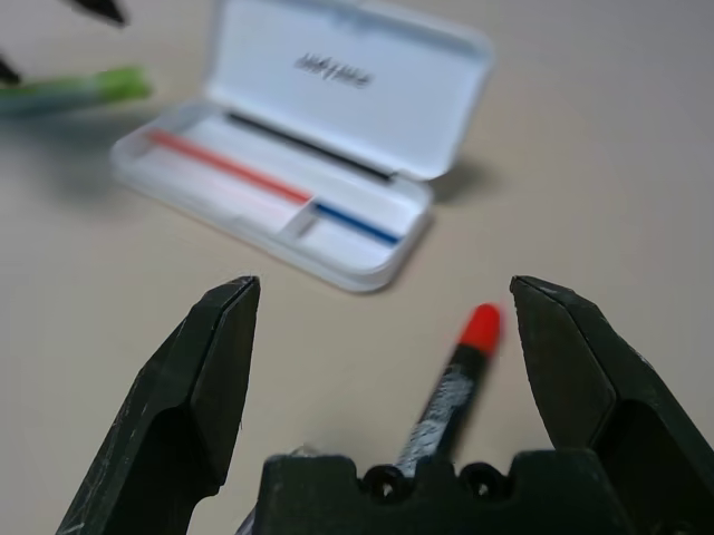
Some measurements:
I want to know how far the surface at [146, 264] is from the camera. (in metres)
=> The depth is 0.239 m.
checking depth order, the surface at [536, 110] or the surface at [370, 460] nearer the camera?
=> Closer: the surface at [370, 460]
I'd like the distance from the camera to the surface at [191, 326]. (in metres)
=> It's about 0.097 m away.
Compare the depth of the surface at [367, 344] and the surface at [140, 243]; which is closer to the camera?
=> I'd say the surface at [367, 344].
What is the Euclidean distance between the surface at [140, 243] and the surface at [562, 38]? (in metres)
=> Looks like 0.516 m.
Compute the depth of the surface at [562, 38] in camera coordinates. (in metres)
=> 0.509 m or so.
